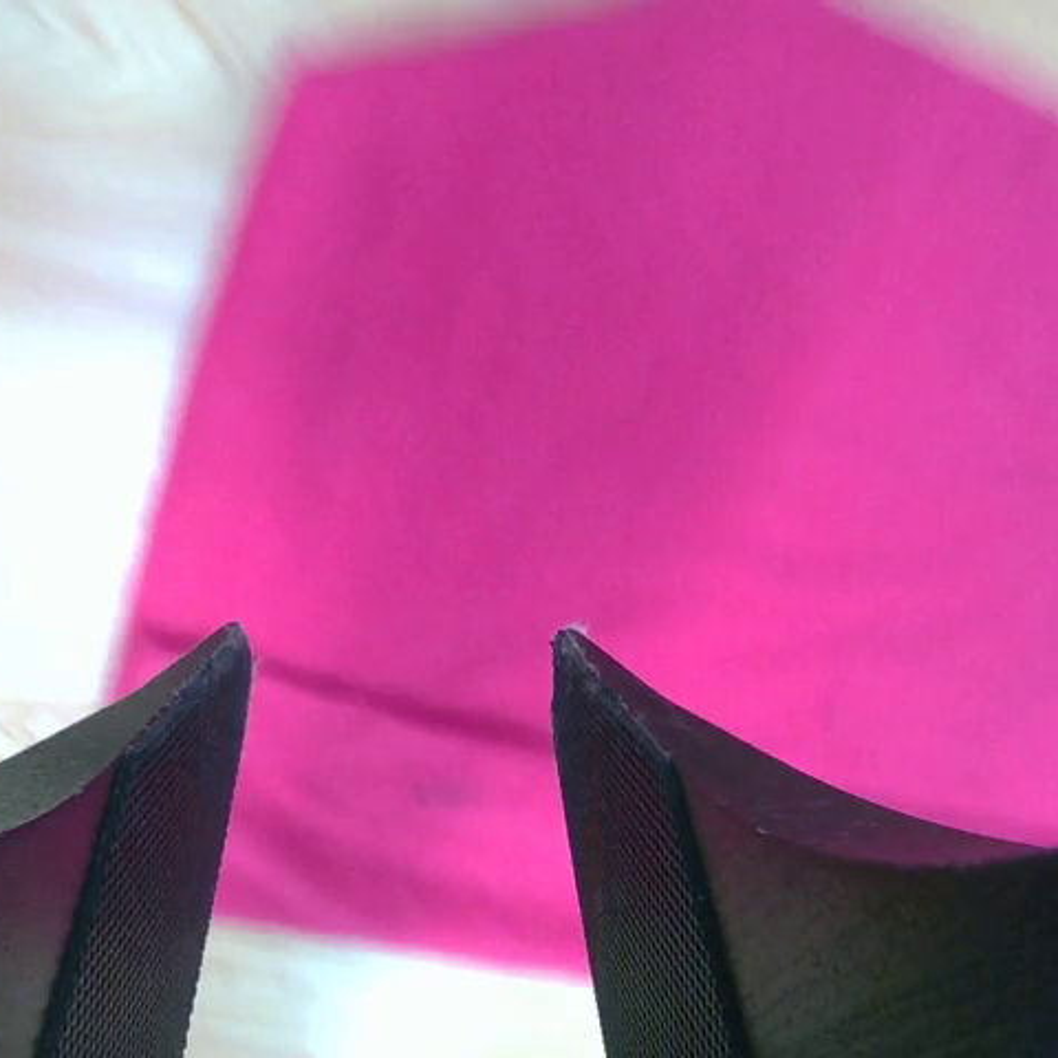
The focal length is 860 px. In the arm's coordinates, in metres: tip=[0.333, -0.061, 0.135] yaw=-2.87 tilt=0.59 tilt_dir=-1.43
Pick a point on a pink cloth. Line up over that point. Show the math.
Pink cloth: at (666, 325)
Spot straight below the gripper: (368, 491)
Gap right in the image ≈ 0.090 m
Gap up in the image ≈ 0.051 m
Image right, in the arm's axes = (cos(yaw), sin(yaw)) = (cos(-2.87), sin(-2.87)) = (-0.963, -0.268)
Image up, in the arm's axes = (-sin(yaw), cos(yaw)) = (0.268, -0.963)
Move = gap right × image right + gap up × image up = 0.090 × (-0.963, -0.268) + 0.051 × (0.268, -0.963) = (-0.073, -0.073) m
Goal = tip + move = (0.333, -0.061) + (-0.073, -0.073) = (0.260, -0.134) m
Length of the move = √((-0.073)² + (-0.073)²) = 0.103 m
Already lined up (within 0.02 m)? 0.103 ≥ 0.02, so no
